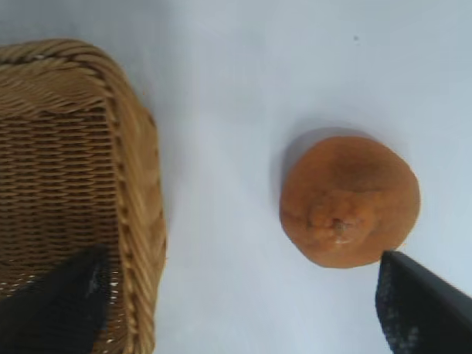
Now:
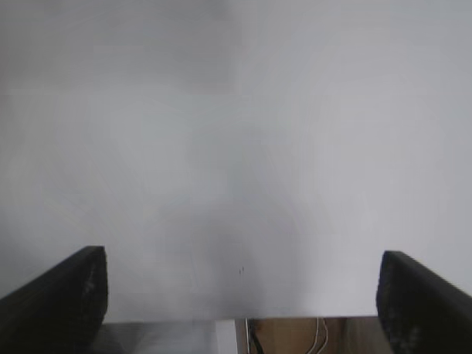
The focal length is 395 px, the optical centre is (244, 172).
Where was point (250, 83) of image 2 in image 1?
hidden
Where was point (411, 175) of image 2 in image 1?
out of view
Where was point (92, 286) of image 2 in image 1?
on the gripper
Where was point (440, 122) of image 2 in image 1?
out of view
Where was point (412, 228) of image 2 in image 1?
out of view
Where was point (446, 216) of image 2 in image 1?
out of view
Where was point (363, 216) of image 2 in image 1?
out of view
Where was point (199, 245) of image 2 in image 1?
out of view
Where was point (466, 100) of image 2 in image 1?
out of view
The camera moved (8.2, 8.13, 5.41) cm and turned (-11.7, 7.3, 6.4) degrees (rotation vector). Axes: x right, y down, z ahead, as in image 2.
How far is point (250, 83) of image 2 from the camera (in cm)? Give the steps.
Match in image 1: hidden, so can't triangulate
Depth ≈ 25.2 cm
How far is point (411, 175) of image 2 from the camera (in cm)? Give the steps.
Match in image 1: out of view, so can't triangulate
Depth ≈ 27.5 cm
